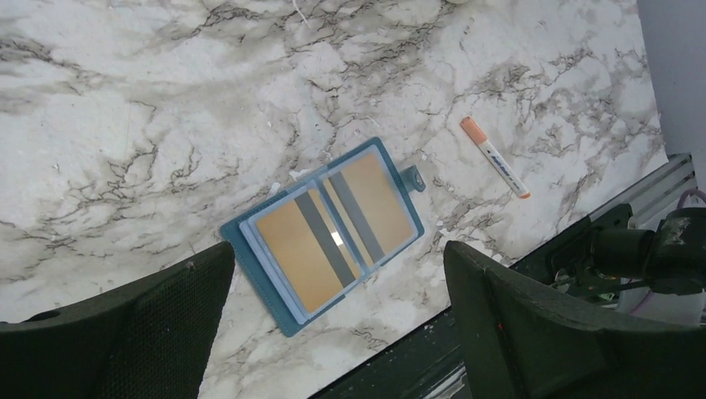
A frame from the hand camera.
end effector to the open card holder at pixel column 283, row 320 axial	3cm
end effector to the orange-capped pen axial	21cm
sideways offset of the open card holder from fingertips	5cm to the left
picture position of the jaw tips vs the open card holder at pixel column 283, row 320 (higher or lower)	higher
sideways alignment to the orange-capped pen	16cm to the right
